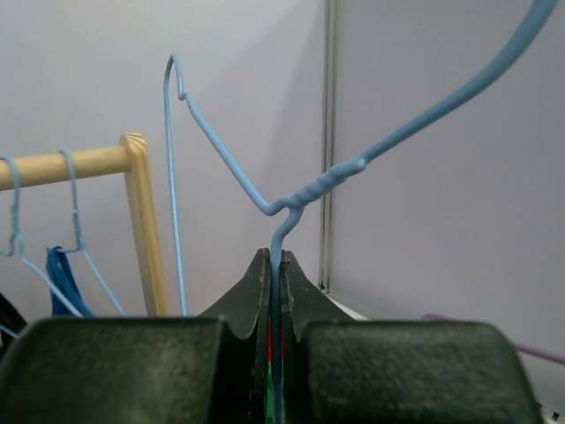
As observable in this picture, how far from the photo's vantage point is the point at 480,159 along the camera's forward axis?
73.9 centimetres

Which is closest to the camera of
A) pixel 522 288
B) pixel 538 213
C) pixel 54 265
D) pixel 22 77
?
pixel 54 265

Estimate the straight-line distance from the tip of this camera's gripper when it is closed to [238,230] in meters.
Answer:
0.773

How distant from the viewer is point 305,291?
9.6 cm

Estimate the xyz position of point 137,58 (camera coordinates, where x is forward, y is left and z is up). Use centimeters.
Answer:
(65.1, 28.0, 29.9)

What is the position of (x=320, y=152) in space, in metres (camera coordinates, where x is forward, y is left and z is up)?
(1.039, -0.109, 0.189)

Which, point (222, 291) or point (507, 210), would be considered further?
point (222, 291)

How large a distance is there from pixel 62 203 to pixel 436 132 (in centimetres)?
80.1

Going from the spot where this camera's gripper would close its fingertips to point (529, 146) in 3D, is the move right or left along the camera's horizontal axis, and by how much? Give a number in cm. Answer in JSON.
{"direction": "right", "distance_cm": 48.2}

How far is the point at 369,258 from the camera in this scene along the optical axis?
1042mm

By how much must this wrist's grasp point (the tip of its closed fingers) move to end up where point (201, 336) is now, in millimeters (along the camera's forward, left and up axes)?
(-117, 6, 8)

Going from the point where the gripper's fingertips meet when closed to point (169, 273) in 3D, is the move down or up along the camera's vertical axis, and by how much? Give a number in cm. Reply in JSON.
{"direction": "down", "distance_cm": 11.8}

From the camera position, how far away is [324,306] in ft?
0.284

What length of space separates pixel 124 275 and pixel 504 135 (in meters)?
0.846

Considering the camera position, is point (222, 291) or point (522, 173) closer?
point (522, 173)

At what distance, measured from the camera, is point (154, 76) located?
0.681m

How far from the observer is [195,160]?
78.2cm

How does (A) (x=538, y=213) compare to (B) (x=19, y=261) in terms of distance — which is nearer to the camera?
(B) (x=19, y=261)

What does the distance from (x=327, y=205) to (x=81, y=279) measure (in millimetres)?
704

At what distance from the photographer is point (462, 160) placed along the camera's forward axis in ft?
2.523

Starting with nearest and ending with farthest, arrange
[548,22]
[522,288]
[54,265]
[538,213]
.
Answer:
[54,265] → [548,22] → [538,213] → [522,288]

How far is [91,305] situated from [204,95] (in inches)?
19.92

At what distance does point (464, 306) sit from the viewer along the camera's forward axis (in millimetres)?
845

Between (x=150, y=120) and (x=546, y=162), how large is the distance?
0.780 metres

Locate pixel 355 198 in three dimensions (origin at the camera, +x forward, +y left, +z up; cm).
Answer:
(103.0, -21.4, 5.0)

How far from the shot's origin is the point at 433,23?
0.742 meters

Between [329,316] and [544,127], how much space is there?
763 millimetres
